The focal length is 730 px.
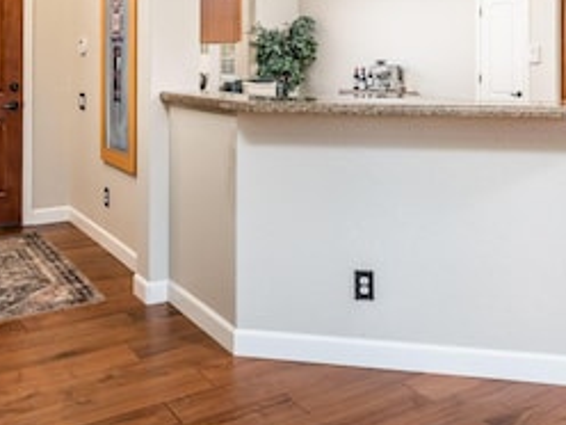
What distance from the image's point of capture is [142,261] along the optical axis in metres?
3.68

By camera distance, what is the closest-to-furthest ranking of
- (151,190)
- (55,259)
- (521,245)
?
(521,245)
(151,190)
(55,259)

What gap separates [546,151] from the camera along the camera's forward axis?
2.57 m

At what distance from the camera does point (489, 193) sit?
104 inches

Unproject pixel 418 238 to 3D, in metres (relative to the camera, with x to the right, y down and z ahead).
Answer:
(0.52, 0.09, 2.76)

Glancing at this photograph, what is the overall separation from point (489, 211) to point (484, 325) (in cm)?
43

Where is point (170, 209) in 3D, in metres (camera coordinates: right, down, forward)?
(-0.53, -0.03, 3.57)

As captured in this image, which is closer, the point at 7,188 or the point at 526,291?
the point at 526,291

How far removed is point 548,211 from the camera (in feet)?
8.53

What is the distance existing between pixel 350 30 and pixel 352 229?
6093 mm

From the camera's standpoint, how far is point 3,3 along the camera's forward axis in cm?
487

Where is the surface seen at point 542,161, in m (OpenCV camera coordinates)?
(0.94, -0.19, 2.58)

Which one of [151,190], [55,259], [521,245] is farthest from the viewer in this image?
[55,259]

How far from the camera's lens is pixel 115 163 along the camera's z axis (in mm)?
4280

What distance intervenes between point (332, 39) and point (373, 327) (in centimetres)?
641

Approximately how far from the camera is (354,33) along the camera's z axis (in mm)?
8396

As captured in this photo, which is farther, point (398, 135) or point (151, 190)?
point (151, 190)

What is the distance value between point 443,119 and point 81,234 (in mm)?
3064

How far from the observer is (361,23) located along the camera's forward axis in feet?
27.1

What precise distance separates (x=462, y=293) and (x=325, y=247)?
0.54 m

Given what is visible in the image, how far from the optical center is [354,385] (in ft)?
8.94

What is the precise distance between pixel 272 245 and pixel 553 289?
106cm

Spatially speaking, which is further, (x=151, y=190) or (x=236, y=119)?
(x=151, y=190)
